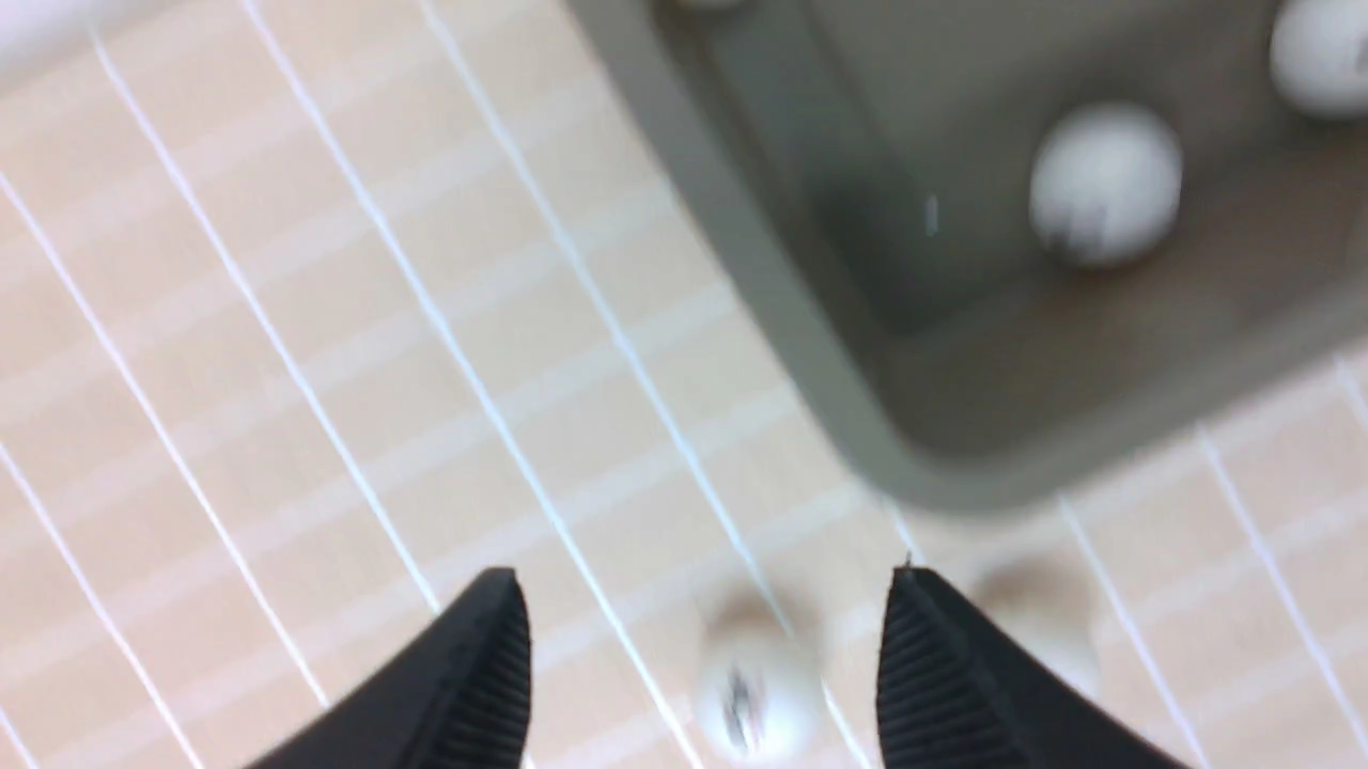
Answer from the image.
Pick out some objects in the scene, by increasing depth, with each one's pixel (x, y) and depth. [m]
1. white ball: [1106, 181]; 0.263 m
2. dark gray tray: [857, 170]; 0.282 m
3. white ball: [1043, 605]; 0.296 m
4. white ball: [759, 699]; 0.301 m

